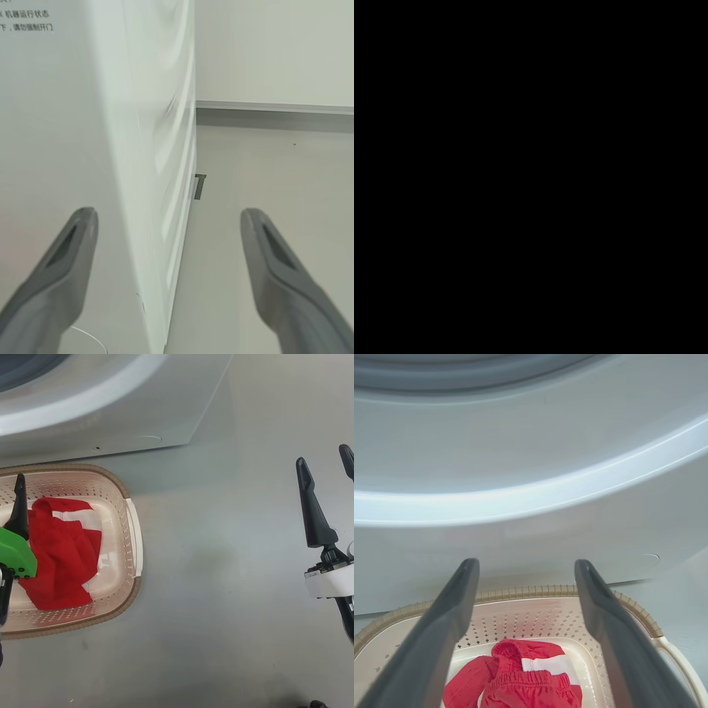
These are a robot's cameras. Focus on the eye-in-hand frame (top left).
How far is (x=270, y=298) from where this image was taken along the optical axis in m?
0.092

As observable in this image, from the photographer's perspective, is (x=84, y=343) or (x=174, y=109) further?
(x=174, y=109)

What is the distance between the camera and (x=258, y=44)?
0.740 metres

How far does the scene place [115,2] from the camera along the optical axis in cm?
21.1

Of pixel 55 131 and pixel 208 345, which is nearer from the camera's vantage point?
pixel 55 131

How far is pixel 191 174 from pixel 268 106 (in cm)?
27.1

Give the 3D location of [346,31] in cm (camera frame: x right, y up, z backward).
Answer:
(30.6, 26.3, -70.7)

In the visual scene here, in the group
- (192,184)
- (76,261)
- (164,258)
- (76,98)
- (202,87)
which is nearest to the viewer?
(76,261)

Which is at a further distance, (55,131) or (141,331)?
(141,331)

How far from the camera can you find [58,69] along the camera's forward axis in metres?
0.198

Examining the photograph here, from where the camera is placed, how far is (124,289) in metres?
0.310

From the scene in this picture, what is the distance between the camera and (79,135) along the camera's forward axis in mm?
221

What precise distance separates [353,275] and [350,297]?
41mm

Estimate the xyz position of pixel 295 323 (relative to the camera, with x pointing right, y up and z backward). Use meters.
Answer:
(0.026, -0.032, -0.079)

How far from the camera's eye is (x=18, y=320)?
6.8 cm

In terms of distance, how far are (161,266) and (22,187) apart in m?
0.199

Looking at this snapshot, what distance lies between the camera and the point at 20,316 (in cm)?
6.9

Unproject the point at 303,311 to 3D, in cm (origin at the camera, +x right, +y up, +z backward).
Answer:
(2.8, -3.0, -8.0)

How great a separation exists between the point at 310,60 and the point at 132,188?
604 millimetres

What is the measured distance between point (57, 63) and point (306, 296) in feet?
0.557

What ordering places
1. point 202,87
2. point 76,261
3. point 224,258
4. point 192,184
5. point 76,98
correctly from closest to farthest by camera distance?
point 76,261
point 76,98
point 224,258
point 192,184
point 202,87

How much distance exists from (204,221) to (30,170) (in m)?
0.443

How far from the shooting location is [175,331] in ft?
1.564
